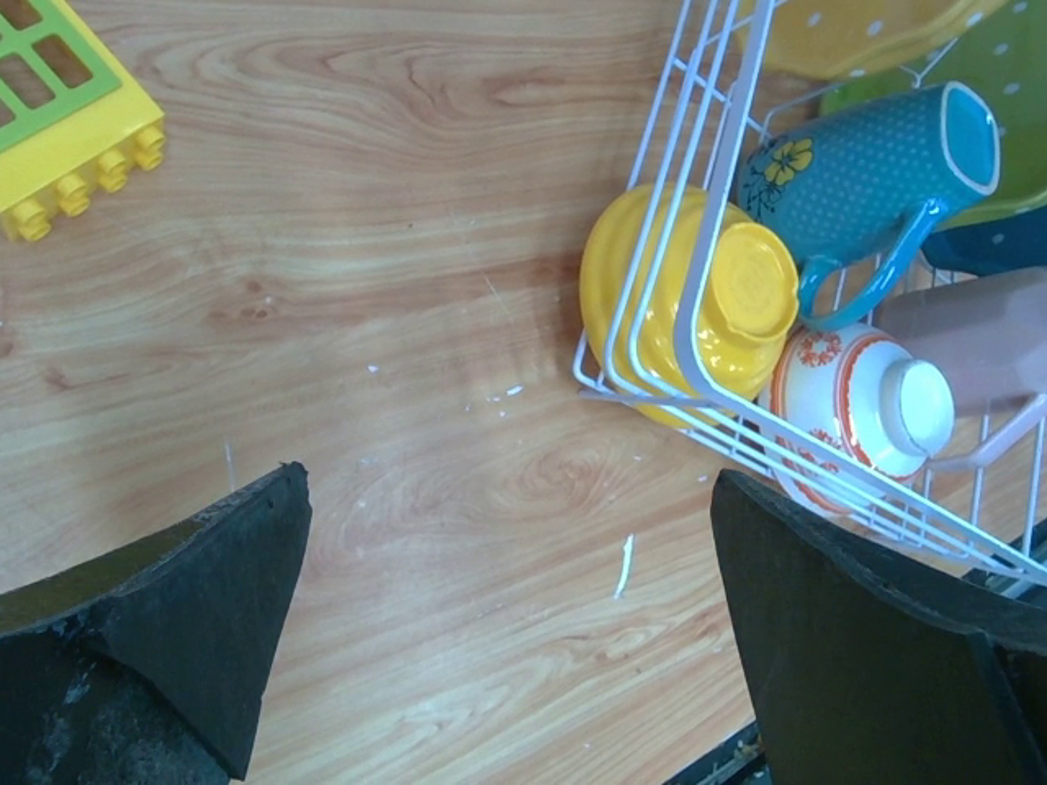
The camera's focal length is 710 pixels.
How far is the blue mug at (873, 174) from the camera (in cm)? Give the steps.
Physical size ≈ 7.9 cm
Edge pixels: (838, 112), (917, 250)
Size in pixels = √((917 − 838)² + (250 − 112)²) = 159 px
Depth = focal length × physical size / size in pixels = 710 × 7.9 / 159 = 35.3 cm
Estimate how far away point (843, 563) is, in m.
0.094
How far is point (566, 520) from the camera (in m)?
0.345
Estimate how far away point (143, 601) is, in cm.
8.2
